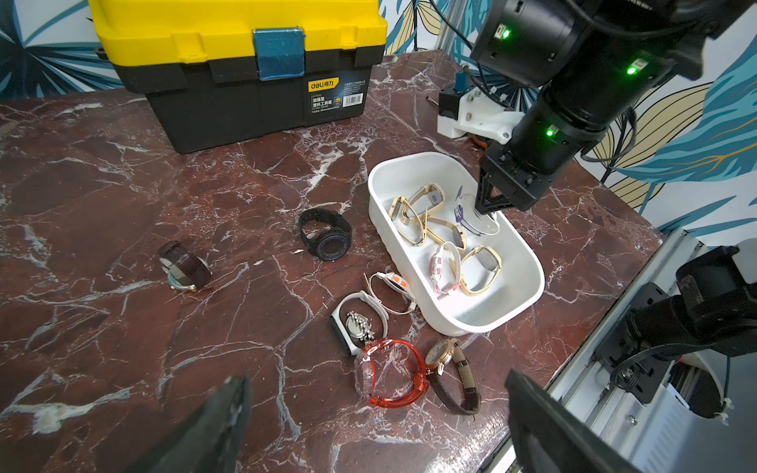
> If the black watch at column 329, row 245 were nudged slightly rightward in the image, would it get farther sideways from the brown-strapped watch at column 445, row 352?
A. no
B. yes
A.
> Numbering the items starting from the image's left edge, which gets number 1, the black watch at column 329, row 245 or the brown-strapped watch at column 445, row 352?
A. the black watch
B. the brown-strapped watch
A.
